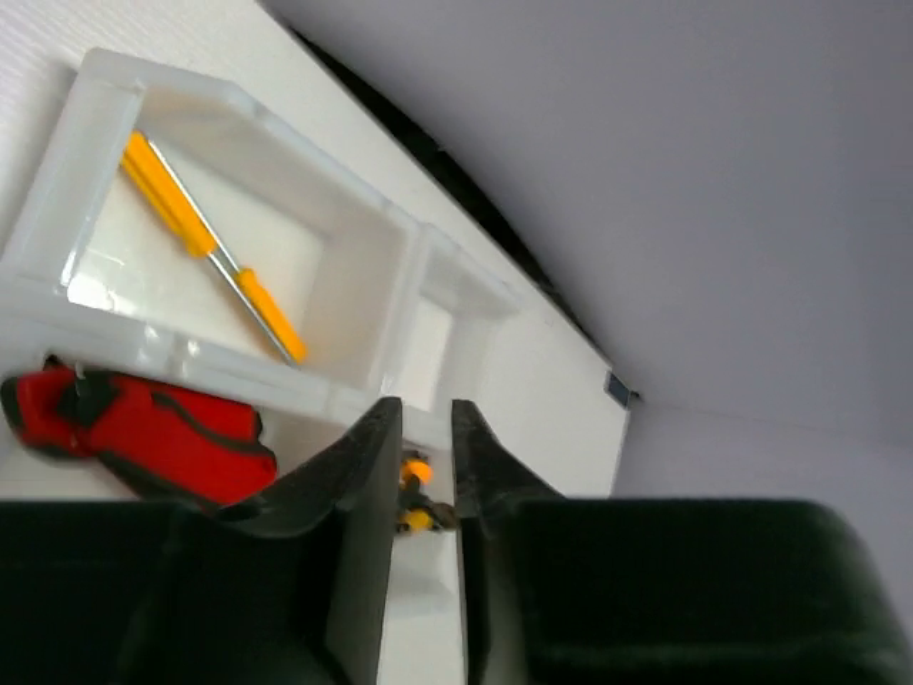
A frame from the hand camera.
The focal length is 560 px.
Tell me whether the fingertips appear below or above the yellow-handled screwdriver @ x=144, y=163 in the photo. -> below
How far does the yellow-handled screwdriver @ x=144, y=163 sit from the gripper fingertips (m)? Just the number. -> 0.211
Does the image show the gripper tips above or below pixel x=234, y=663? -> above
